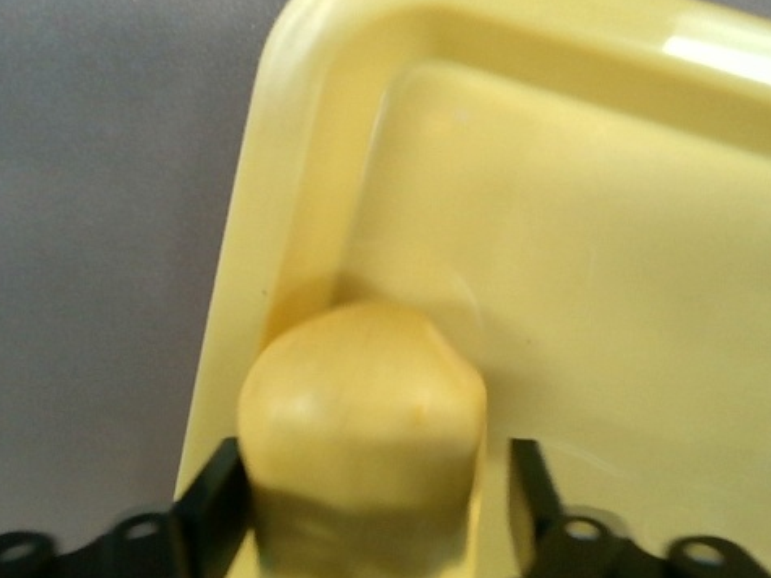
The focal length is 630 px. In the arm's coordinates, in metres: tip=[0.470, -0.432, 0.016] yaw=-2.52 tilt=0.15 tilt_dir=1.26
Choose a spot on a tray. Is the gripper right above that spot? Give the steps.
Tray: pixel (654, 200)
Spot straight below the gripper: (381, 494)
Error right in the image ≈ 0.068 m
Error up in the image ≈ 0.076 m
Image right, in the arm's axes = (cos(yaw), sin(yaw)) = (cos(-2.52), sin(-2.52)) = (-0.813, -0.582)
Image up, in the arm's axes = (-sin(yaw), cos(yaw)) = (0.582, -0.813)
Move = error right · image right + error up · image up = 0.068 · (-0.813, -0.582) + 0.076 · (0.582, -0.813) = (-0.011, -0.101) m
Goal = tip + move = (0.470, -0.432) + (-0.011, -0.101) = (0.459, -0.533) m
Distance to move = √((-0.011)² + (-0.101)²) = 0.102 m
Lined up (within 0.02 m)? 0.102 ≥ 0.02, so no
